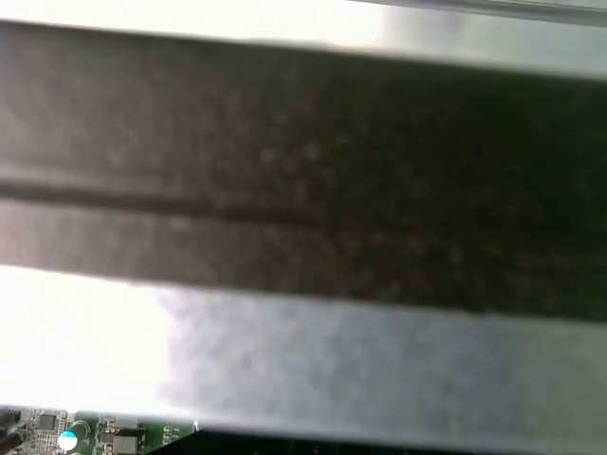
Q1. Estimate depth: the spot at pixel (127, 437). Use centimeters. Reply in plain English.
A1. Along the camera's viewing axis, the spot at pixel (127, 437) is 15.5 centimeters out.

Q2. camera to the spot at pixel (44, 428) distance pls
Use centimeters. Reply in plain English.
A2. The spot at pixel (44, 428) sits 16.1 centimeters from the camera.

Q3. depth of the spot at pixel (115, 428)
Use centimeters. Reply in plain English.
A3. The distance between the lens and the spot at pixel (115, 428) is 16.0 centimeters.

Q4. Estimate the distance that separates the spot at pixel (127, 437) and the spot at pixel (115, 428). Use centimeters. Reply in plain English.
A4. As the crow flies, the spot at pixel (127, 437) to the spot at pixel (115, 428) is 0.9 centimeters.

